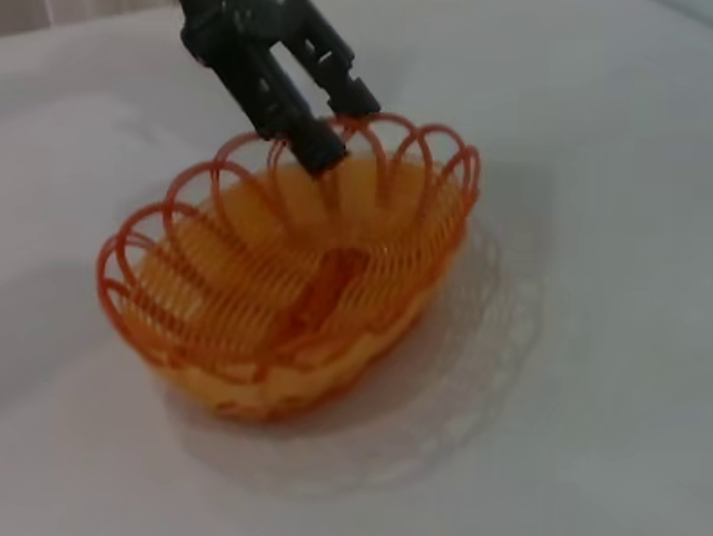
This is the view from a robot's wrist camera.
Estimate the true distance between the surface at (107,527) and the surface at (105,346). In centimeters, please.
10.0 centimeters
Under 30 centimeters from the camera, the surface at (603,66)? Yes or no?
no
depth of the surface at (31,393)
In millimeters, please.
408 millimeters
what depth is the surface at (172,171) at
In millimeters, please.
554 millimeters
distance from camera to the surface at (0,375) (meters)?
0.420 meters
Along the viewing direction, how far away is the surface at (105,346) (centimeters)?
43.0 centimeters
